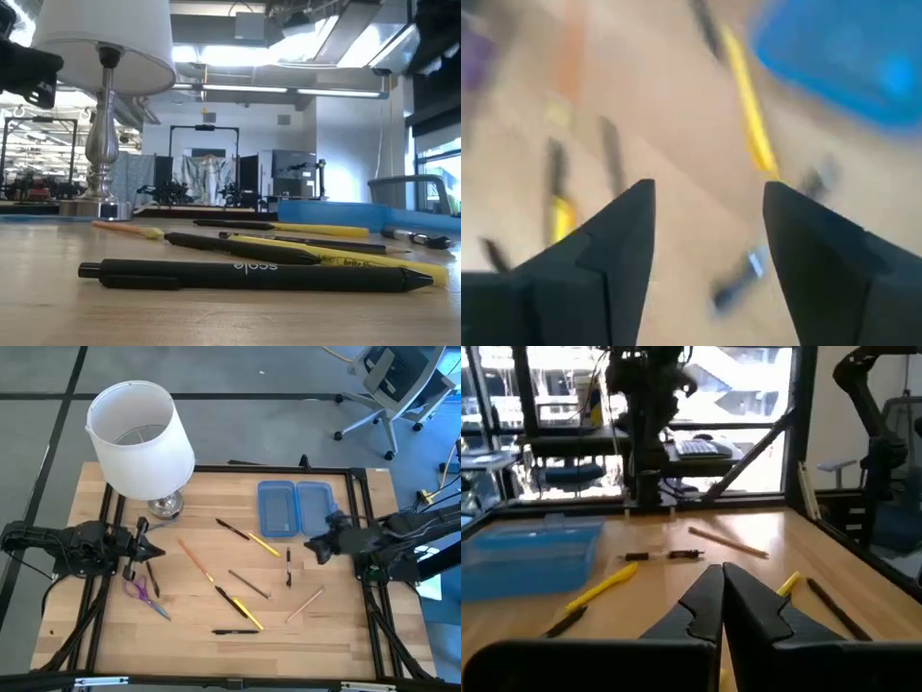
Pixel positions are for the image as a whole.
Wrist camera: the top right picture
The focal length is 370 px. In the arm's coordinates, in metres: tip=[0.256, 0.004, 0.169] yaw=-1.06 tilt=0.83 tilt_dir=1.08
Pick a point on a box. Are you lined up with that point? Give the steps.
Box: at (907, 40)
Going straight down, the gripper lands at: (821, 231)
Error right in the image ≈ 0.073 m
Error up in the image ≈ 0.130 m
Image right, in the arm's axes = (cos(yaw), sin(yaw)) = (cos(-1.06), sin(-1.06)) = (0.489, -0.872)
Image up, in the arm's axes = (-sin(yaw), cos(yaw)) = (0.872, 0.489)
Move = error right × image right + error up × image up = 0.073 × (0.489, -0.872) + 0.130 × (0.872, 0.489) = (0.149, 0.000) m
Goal = tip + move = (0.256, 0.004) + (0.149, 0.000) = (0.405, 0.004) m
Length of the move = √(0.149² + 0.000²) = 0.149 m
Lined up (within 0.02 m)? 0.149 ≥ 0.02, so no
